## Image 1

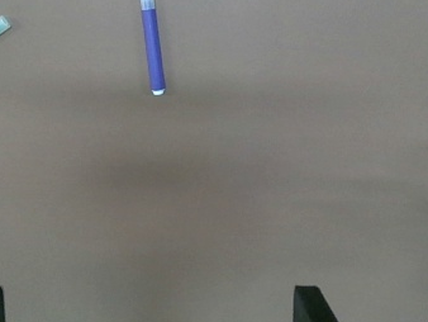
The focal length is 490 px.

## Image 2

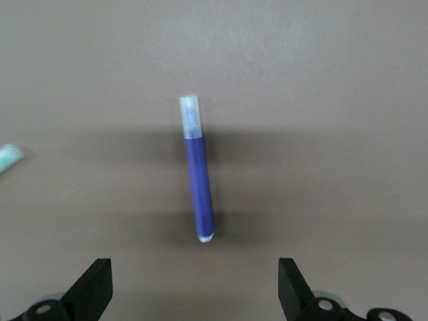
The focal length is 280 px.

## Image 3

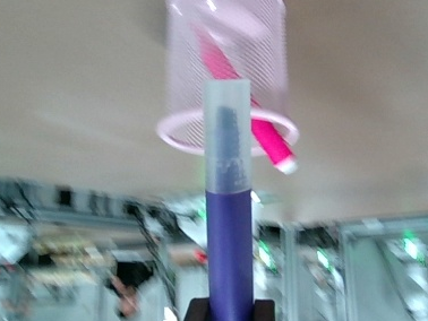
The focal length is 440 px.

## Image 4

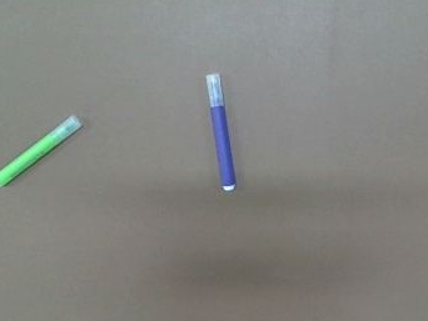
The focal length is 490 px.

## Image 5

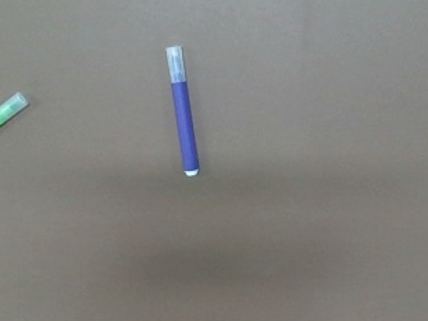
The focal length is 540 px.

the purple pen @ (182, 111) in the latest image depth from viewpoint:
21.5 in
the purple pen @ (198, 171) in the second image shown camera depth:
9.6 in
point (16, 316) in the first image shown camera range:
26.4 in
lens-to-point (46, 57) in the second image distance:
9.2 in
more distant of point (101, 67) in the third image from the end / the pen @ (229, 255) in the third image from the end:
point (101, 67) in the third image from the end
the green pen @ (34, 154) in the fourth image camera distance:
23.0 in
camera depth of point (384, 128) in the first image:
22.9 in
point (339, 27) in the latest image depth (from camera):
20.8 in
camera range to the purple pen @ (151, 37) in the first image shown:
20.7 in
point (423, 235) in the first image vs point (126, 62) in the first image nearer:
point (126, 62) in the first image
